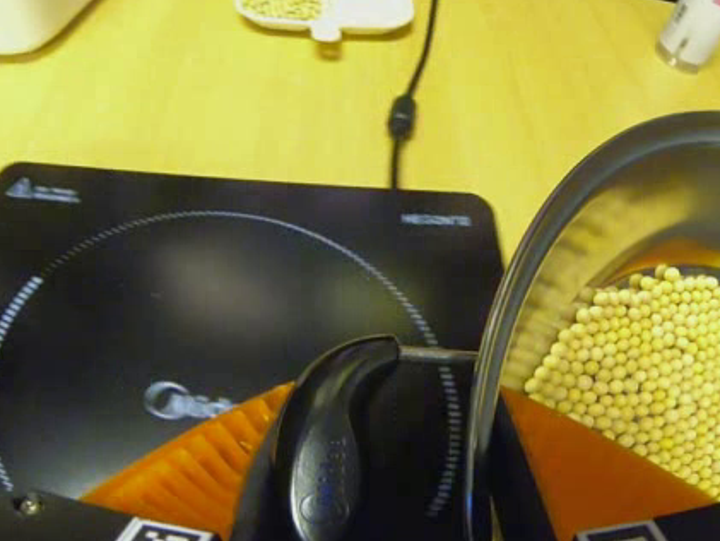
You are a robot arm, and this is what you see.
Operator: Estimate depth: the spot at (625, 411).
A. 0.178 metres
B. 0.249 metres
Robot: A
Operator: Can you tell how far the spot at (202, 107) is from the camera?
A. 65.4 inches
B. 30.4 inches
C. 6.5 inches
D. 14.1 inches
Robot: D
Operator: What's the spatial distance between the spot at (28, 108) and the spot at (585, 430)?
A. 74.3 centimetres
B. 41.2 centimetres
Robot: B
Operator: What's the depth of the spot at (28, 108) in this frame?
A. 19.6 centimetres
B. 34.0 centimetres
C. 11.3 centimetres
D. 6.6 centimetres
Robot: B
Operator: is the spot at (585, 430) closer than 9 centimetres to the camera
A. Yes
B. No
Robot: B
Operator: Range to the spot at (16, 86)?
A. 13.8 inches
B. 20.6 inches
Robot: A
